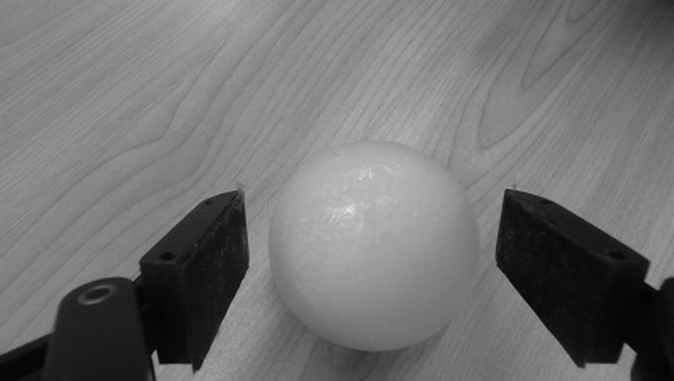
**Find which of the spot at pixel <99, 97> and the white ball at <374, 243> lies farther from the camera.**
the spot at pixel <99, 97>

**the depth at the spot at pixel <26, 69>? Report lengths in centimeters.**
about 17.0 cm

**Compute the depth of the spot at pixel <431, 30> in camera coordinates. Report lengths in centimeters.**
about 17.1 cm

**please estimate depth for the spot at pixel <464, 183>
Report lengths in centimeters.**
about 14.2 cm

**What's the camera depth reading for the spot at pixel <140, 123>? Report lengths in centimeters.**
about 15.7 cm

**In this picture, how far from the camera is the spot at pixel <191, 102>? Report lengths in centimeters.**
about 16.0 cm

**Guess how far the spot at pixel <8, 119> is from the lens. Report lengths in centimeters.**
about 16.0 cm

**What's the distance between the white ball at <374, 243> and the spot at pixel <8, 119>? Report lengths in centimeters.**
about 18.2 cm

